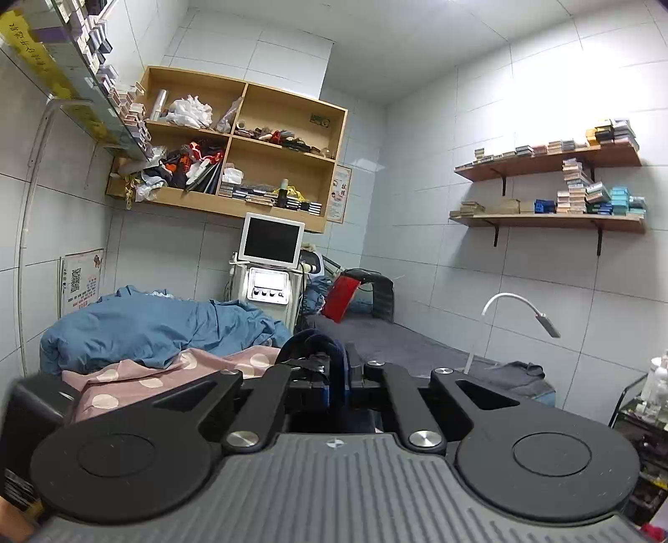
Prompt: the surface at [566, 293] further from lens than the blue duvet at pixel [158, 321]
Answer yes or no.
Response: Yes

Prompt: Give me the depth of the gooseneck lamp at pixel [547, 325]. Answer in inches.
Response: 40.6 inches

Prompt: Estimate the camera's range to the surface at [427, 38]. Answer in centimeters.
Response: 184.7 centimeters

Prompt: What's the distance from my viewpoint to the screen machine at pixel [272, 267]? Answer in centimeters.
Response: 176.4 centimeters

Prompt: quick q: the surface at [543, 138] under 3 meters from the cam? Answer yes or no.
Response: Yes

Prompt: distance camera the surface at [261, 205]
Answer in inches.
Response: 70.6 inches

